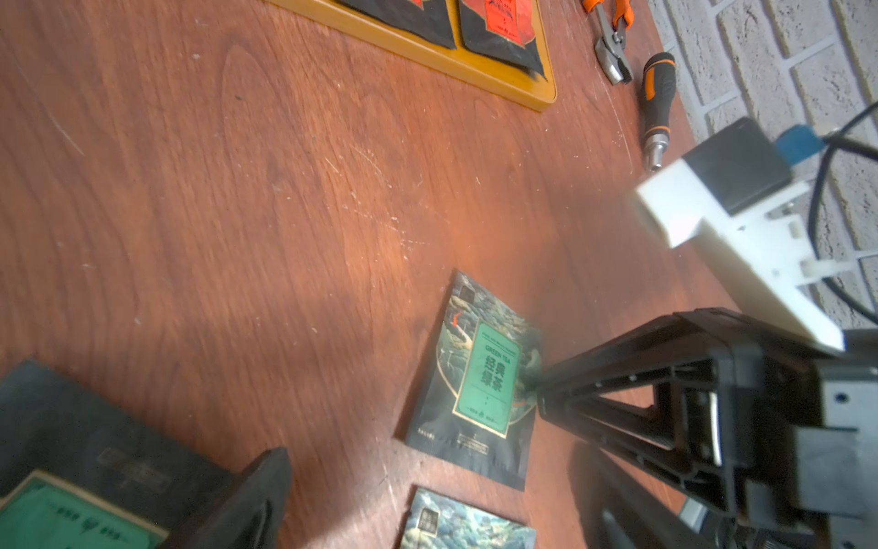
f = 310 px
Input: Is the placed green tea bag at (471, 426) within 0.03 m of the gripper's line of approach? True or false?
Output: False
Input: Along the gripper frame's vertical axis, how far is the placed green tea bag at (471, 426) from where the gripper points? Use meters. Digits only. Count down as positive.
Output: 0.047
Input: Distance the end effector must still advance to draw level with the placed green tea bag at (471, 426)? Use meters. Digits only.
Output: 0.049
